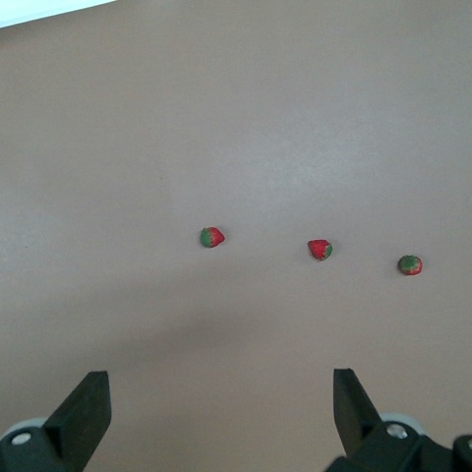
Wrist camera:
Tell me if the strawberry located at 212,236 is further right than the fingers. No
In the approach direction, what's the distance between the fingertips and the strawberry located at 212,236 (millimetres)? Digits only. 438
